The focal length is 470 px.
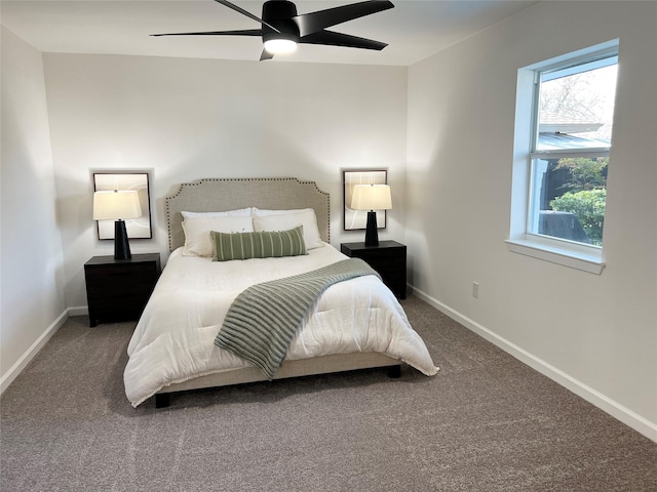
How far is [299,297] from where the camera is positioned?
2.88 meters

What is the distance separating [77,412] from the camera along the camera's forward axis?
2.73 m

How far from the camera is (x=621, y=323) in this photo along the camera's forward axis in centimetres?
258

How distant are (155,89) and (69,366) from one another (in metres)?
2.62

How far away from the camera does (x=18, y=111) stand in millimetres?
3609

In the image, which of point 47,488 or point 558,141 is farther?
point 558,141

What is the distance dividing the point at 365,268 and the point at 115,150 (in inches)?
108

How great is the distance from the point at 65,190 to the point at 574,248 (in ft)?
14.2

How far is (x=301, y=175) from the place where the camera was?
16.1ft

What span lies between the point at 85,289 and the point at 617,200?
4.45m

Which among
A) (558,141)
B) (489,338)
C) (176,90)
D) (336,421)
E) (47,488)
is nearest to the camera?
(47,488)

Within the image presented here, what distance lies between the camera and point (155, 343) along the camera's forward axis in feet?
8.91

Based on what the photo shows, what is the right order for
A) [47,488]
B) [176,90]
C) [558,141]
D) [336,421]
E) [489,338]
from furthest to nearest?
[176,90]
[489,338]
[558,141]
[336,421]
[47,488]

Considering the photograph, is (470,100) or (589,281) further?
(470,100)

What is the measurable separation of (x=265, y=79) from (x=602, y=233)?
3.35m

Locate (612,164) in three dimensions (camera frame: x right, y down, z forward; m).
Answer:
(1.57, -0.45, 2.58)

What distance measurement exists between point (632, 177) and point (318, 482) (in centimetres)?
222

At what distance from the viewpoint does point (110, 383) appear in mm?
3096

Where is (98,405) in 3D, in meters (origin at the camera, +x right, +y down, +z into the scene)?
(-1.39, 0.96, 2.81)

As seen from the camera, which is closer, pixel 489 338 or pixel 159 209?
pixel 489 338

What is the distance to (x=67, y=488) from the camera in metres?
2.08

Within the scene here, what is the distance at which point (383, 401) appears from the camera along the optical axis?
112 inches

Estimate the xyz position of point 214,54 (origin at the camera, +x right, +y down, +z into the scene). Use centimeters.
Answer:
(-107, -179, 436)
